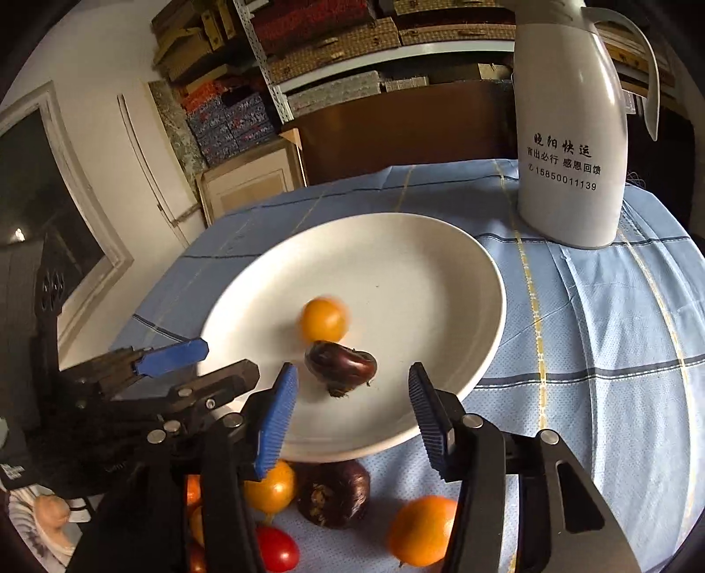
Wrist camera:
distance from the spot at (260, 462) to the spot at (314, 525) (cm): 10.7
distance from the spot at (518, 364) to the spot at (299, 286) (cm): 21.8
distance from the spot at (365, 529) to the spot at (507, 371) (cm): 13.6
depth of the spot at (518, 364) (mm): 160
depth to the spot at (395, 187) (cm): 41.4
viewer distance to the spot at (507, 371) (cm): 15.9
